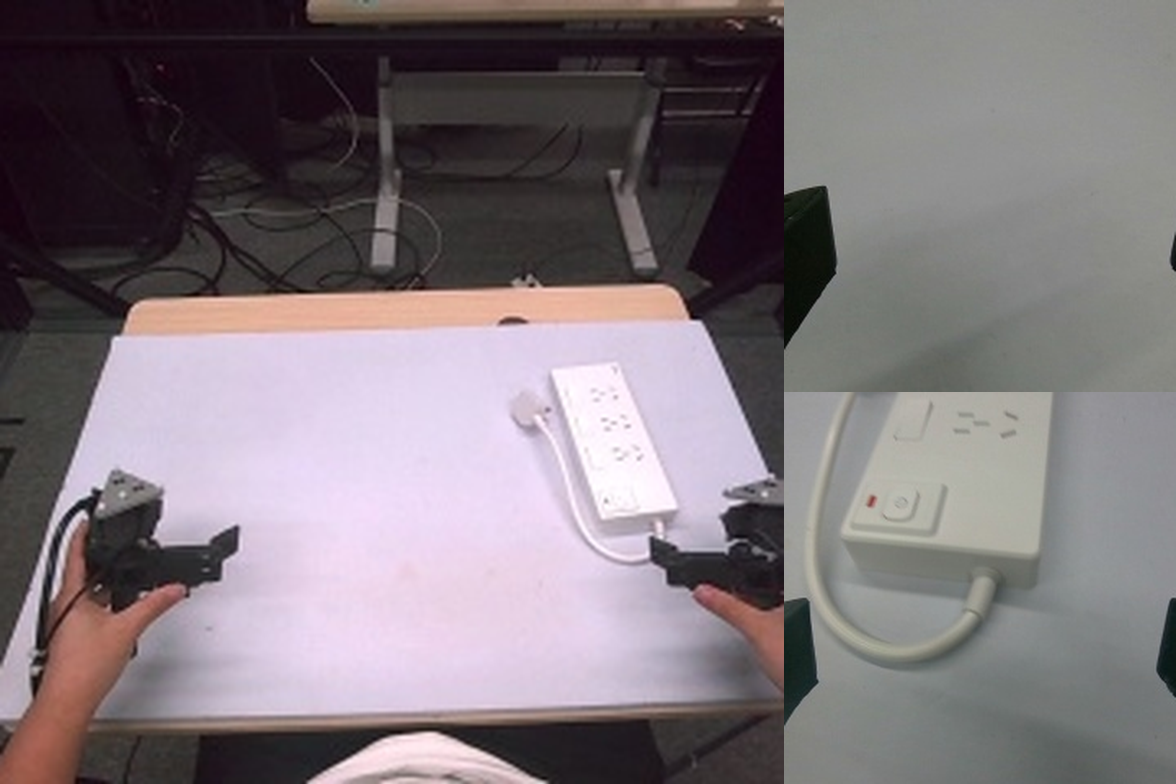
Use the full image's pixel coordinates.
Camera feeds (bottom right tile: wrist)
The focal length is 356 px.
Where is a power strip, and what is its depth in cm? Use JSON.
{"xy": [966, 482], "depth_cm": 16.8}
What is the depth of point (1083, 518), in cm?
18.1
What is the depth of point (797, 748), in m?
0.134
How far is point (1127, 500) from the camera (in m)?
0.185
